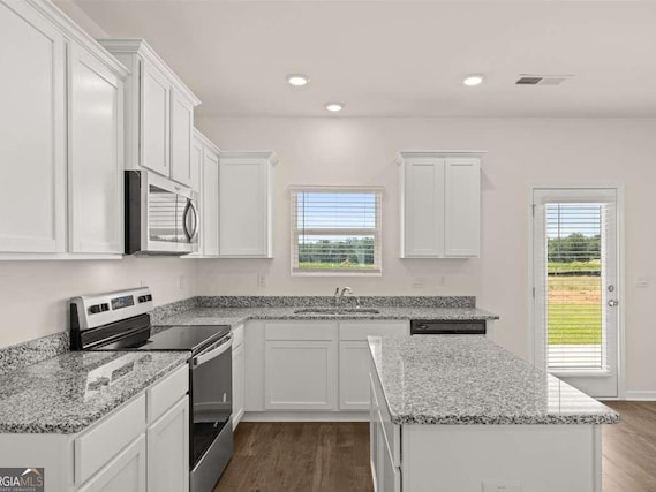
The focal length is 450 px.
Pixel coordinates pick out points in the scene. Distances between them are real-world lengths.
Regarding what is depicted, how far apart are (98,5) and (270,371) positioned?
281cm

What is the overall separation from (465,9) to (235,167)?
2364 millimetres

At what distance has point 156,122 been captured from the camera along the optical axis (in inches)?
99.2

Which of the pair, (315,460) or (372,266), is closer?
(315,460)

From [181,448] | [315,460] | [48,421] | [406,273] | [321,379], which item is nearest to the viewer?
[48,421]

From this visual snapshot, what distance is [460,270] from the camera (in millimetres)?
4446

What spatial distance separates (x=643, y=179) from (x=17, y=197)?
16.8 feet

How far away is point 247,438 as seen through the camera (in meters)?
3.53

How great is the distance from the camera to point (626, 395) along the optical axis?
437 centimetres

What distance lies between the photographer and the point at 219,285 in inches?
177

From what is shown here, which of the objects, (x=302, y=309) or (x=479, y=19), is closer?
(x=479, y=19)

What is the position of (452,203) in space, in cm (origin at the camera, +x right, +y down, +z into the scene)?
(115, -39, 412)

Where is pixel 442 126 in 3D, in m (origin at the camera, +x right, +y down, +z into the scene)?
(1.14, -1.20, 4.48)

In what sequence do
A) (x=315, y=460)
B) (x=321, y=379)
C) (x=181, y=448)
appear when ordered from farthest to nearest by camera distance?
(x=321, y=379) → (x=315, y=460) → (x=181, y=448)

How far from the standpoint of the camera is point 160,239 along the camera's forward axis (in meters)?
2.54

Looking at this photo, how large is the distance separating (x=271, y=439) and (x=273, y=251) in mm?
1750

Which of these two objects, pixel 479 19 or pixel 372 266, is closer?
pixel 479 19

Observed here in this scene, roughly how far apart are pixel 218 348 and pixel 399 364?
1246 mm

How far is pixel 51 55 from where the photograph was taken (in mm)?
1735

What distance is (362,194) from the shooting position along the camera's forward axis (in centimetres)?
452

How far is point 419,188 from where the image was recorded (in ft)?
13.5

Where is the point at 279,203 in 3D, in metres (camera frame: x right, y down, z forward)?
(-0.48, -0.42, 4.50)

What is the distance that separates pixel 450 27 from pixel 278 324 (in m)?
2.54
